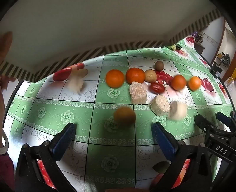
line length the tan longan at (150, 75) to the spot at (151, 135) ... 9.7 centimetres
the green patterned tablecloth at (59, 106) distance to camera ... 12.8 centimetres
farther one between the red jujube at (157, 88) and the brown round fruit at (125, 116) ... The red jujube
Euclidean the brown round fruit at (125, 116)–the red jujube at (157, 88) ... 7.2 centimetres
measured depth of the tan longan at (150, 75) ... 14.5 centimetres
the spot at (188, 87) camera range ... 15.4 centimetres
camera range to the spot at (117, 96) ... 14.0 centimetres
